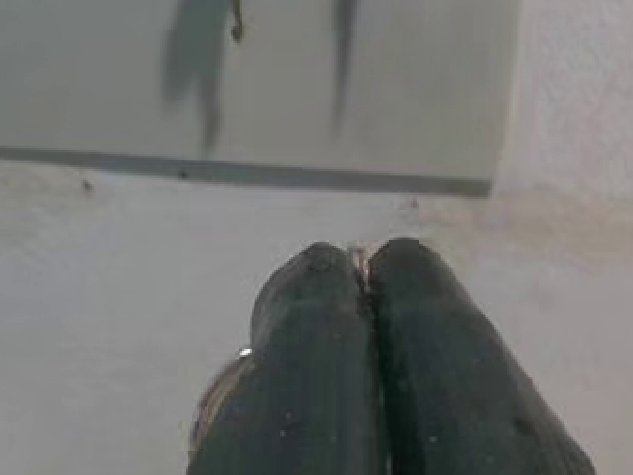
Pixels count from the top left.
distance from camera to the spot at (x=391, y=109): 13.4 inches.
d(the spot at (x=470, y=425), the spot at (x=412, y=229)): 11.8 inches.
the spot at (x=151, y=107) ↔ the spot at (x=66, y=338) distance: 5.7 inches.
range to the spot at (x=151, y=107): 14.1 inches.
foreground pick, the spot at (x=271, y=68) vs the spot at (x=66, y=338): The spot at (x=271, y=68).
